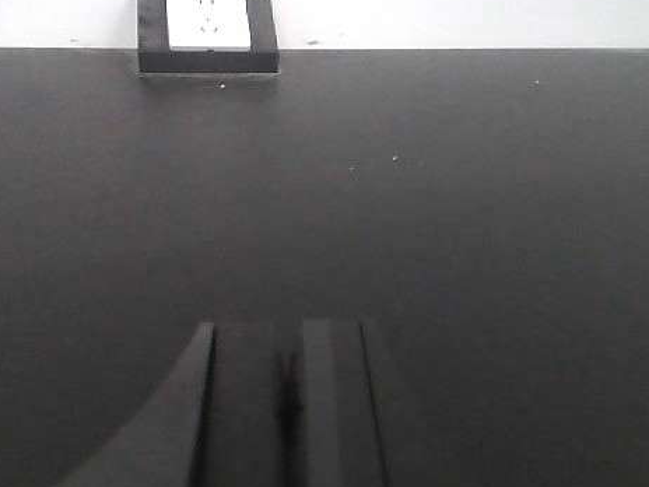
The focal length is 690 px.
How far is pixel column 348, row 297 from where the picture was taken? About 40.1 cm.
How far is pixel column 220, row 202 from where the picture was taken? About 48.2 cm.
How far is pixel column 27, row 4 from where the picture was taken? About 71.1 cm.
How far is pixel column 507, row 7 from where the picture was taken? About 84.6 cm.
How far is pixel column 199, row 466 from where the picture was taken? About 8.4 cm.
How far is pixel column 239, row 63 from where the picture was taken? About 71.3 cm.
